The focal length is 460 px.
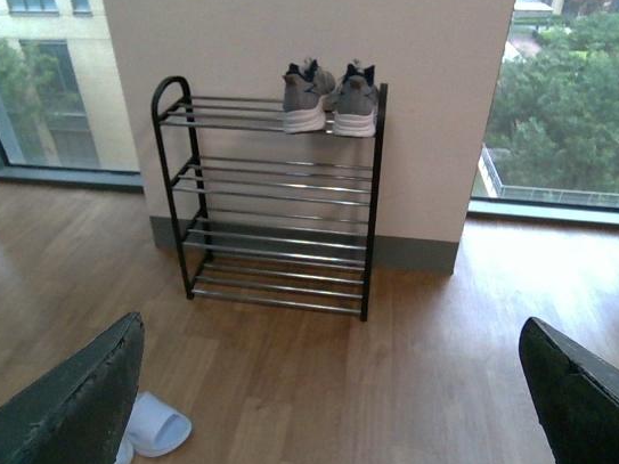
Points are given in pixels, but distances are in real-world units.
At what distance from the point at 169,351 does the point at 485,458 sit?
0.71 metres

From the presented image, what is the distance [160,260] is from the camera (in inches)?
53.62

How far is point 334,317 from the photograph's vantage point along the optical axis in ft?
3.78

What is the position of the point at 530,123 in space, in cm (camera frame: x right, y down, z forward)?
(67.1, -32.9, 138.7)

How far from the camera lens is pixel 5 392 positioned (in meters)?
1.00

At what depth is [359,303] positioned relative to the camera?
120.2cm

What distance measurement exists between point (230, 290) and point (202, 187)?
0.30 meters

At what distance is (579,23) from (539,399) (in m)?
1.44

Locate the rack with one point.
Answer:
(271, 193)

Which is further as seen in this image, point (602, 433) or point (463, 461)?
point (463, 461)

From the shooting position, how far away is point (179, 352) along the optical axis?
3.486 ft

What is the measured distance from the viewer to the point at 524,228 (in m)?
1.49

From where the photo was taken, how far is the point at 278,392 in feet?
3.20

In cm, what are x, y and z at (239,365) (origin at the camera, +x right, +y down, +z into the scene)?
(-15.9, 30.4, 103.3)

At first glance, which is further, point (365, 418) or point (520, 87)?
point (520, 87)

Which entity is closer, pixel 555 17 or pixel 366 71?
pixel 366 71

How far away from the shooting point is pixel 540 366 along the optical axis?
3.66 inches

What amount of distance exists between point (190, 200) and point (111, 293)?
34.2 centimetres
